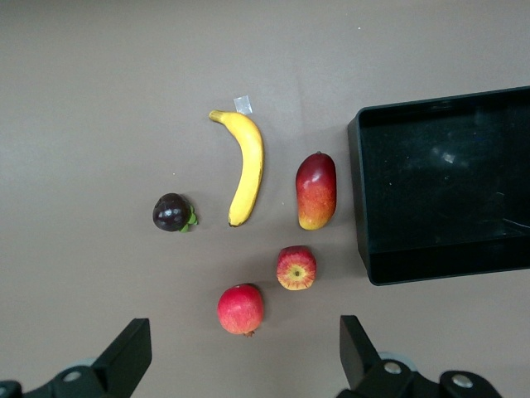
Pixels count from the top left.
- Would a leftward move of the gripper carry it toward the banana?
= yes
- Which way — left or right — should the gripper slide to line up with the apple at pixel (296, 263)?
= right
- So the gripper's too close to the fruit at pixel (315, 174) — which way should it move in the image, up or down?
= down
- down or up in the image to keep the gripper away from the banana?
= down
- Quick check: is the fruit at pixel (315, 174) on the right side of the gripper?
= yes
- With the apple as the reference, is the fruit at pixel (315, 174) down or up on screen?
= up
